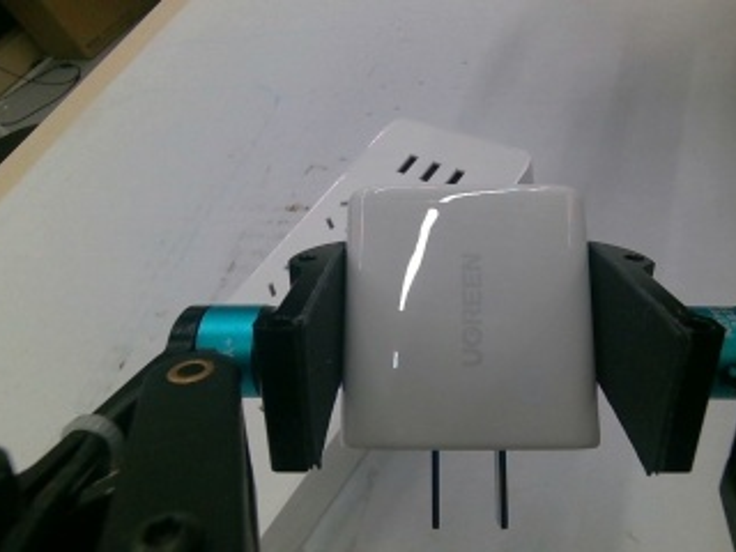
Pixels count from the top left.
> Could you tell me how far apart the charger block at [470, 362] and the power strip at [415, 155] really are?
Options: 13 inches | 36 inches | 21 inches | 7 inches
7 inches
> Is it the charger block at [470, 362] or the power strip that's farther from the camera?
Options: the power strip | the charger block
the power strip
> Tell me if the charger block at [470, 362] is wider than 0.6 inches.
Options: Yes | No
Yes
